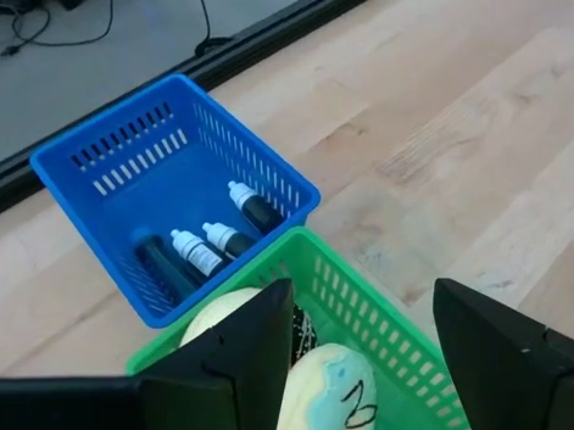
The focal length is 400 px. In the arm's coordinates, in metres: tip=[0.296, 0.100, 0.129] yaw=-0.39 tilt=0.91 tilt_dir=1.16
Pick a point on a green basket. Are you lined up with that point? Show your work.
Green basket: at (386, 330)
Where the gripper would land if it went straight down: (345, 353)
Offset right in the picture ~ 0.023 m
Offset up in the picture ~ 0.019 m
Picture right, in the arm's axes = (cos(yaw), sin(yaw)) = (cos(-0.39), sin(-0.39)) = (0.925, -0.380)
Picture up, in the arm's axes = (-sin(yaw), cos(yaw)) = (0.380, 0.925)
Move = offset right * picture right + offset up * picture up = 0.023 * (0.925, -0.380) + 0.019 * (0.380, 0.925) = (0.028, 0.009) m
Target = tip + move = (0.296, 0.100) + (0.028, 0.009) = (0.324, 0.109) m
Length of the move = sqrt(0.028**2 + 0.009**2) = 0.029 m
Lined up (within 0.02 m)? 0.029 >= 0.02, so no
